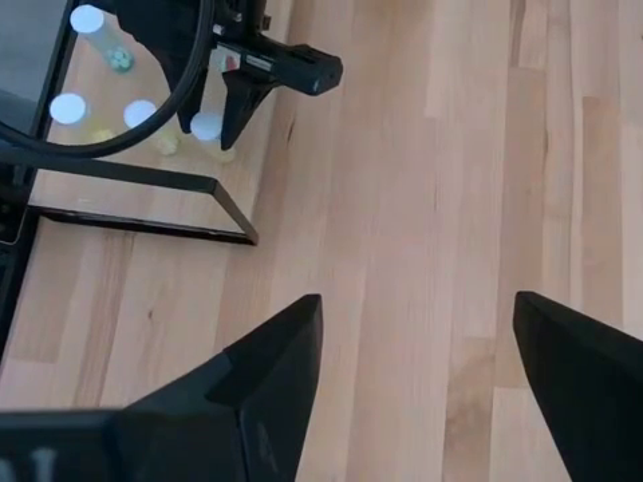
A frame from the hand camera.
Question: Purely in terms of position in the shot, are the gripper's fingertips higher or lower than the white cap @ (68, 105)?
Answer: lower

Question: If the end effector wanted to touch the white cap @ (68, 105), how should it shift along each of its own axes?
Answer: 10.3 in left; 1.4 in up; 10.5 in forward

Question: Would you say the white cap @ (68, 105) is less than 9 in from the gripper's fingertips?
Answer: no

